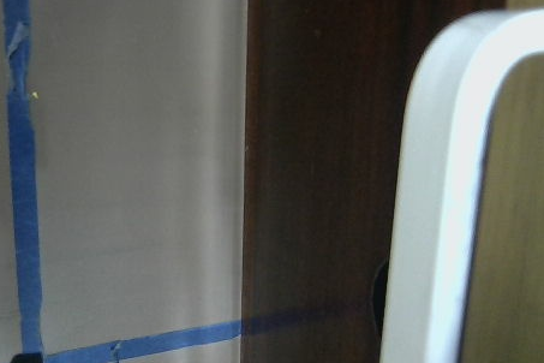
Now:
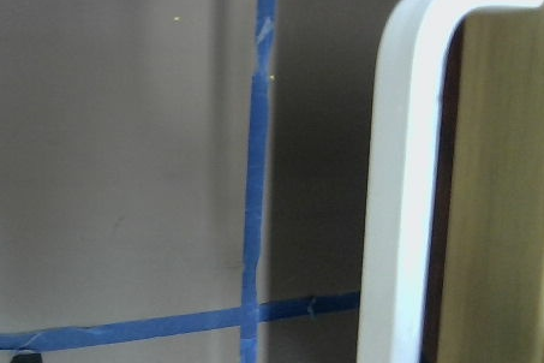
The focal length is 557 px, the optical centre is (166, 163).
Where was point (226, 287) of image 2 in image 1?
[1, 340]
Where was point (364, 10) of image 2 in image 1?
[155, 6]
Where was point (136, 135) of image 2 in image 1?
out of view
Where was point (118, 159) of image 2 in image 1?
out of view
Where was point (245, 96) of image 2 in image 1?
[0, 119]
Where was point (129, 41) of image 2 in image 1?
out of view
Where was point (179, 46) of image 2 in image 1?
out of view
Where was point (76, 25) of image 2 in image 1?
out of view
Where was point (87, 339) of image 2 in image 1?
out of view
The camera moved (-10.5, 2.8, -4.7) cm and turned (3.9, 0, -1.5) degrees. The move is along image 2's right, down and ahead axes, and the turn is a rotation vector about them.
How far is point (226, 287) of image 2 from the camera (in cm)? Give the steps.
Same point in image 1: (1, 340)
Lens distortion: small
With the camera's turn undone = (1, 340) rotated by (-3.9, 0, 1.5) degrees = (-8, 378)
Parallax in x = -8 - 226 = -234 px
Pixels from centre = -8 - 166 = -174 px
Depth = (focal length · move right - pixels from centre · move ahead) / parallax = (557 · (-10.5) - (-174) · (-4.7)) / (-234) = (-5848.5 - 817.8) / (-234) = -6666.3 / (-234) = 28.5 cm
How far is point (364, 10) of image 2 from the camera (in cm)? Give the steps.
Same point in image 1: (155, 6)
Lens distortion: small
With the camera's turn undone = (155, 6) rotated by (-3.9, 0, 1.5) degrees = (159, 46)
Parallax in x = 159 - 364 = -205 px
Pixels from centre = 159 - 166 = -7 px
Depth = (focal length · move right - pixels from centre · move ahead) / parallax = (557 · (-10.5) - (-7) · (-4.7)) / (-205) = (-5848.5 - 32.9) / (-205) = -5881.4 / (-205) = 28.7 cm
